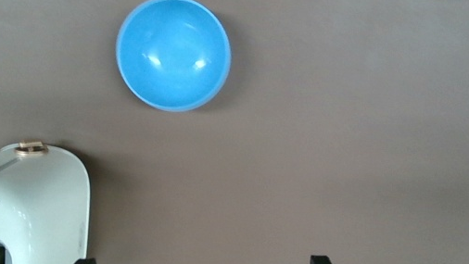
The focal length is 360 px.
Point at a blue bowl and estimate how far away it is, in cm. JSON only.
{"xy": [172, 43], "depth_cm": 47.3}
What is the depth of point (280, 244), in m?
0.540
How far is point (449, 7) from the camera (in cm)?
47.8
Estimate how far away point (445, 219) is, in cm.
53.6
